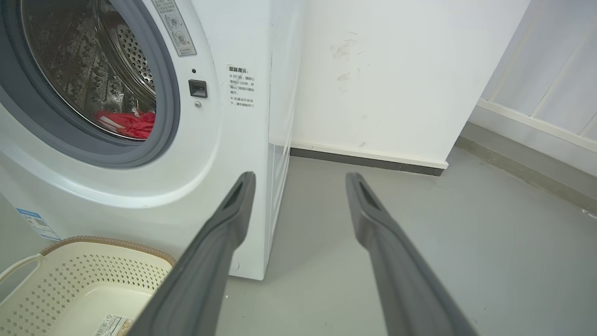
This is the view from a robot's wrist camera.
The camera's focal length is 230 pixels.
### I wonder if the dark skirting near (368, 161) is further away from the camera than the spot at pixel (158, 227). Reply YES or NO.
YES.

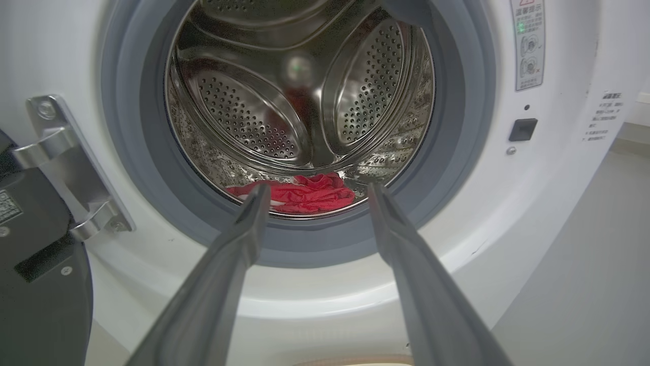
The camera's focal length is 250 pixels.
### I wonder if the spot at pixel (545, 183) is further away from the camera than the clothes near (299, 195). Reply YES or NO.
NO.

